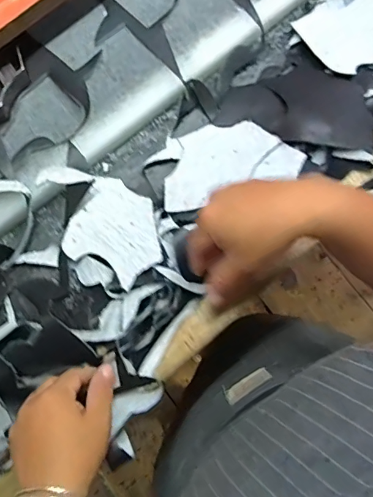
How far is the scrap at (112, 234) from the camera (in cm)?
49.4
